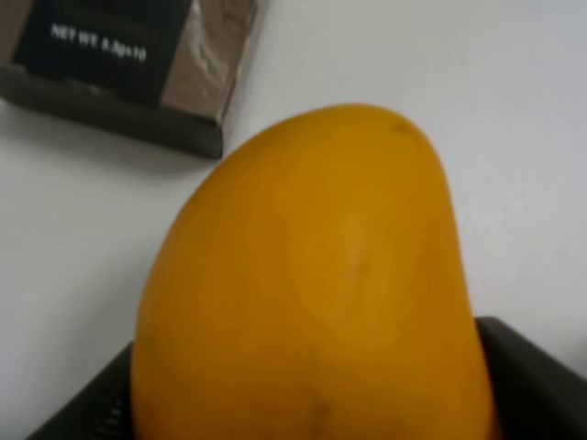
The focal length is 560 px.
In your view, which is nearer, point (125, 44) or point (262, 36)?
point (125, 44)

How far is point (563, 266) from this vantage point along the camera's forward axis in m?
0.174

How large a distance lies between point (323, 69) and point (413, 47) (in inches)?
1.26

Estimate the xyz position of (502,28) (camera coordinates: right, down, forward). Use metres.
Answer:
(0.072, -0.064, 0.193)

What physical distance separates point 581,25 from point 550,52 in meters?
0.018

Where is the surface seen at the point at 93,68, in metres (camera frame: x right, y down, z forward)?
(-0.044, -0.033, 0.125)

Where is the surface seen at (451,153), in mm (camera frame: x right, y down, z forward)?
(51, -20, 179)

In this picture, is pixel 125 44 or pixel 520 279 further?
pixel 520 279

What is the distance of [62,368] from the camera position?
15.0cm

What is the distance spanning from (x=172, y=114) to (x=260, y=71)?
0.183 ft

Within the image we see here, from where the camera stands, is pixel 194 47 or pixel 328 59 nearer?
pixel 194 47

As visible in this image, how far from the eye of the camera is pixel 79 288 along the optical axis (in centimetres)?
15.5

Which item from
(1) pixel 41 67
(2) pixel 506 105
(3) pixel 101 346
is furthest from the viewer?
(2) pixel 506 105

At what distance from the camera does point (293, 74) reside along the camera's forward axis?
0.179m

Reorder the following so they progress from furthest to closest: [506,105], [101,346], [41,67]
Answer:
[506,105]
[101,346]
[41,67]

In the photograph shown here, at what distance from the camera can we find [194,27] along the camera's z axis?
0.128 m

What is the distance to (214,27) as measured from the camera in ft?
0.424

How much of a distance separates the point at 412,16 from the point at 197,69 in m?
0.093

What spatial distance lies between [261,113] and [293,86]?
0.014 metres

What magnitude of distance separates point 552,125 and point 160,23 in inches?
5.14

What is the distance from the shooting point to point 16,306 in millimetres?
153

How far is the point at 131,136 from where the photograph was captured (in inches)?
6.36

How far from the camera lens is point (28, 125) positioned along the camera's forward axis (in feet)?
0.540
